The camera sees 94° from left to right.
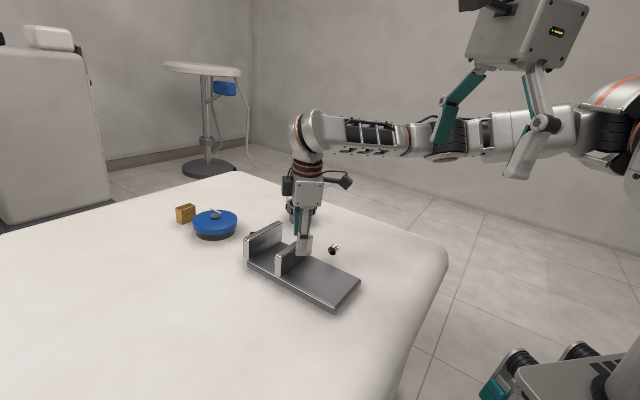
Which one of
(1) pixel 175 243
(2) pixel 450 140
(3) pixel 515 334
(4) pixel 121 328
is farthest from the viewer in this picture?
(3) pixel 515 334

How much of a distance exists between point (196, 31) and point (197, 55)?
243 mm

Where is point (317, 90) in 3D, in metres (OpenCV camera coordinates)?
(-0.031, -1.347, 3.712)

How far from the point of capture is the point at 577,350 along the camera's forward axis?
899mm

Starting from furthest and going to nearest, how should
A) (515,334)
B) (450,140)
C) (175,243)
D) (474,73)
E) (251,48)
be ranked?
(251,48), (515,334), (175,243), (450,140), (474,73)

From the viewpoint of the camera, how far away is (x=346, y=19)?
3.266 m

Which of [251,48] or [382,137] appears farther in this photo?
[251,48]

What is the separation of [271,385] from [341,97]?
344.4cm

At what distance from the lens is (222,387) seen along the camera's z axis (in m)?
0.475

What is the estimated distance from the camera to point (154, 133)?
130.50 inches

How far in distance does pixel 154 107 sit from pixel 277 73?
5.151 feet

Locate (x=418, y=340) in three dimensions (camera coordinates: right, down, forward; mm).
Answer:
(485, 691, 1484)

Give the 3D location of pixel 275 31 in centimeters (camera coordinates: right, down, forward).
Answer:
(-56.0, -212.1, 379.8)

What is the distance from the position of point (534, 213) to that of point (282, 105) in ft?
10.293

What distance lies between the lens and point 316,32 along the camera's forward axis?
350.0 centimetres

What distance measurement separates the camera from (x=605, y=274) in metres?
2.209

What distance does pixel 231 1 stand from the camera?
3.607 meters

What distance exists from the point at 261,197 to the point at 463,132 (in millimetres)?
726

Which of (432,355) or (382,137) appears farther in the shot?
(432,355)

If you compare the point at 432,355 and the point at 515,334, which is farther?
the point at 515,334

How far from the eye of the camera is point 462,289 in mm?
1883

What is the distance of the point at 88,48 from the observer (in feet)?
8.573

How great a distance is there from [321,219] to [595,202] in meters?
2.790
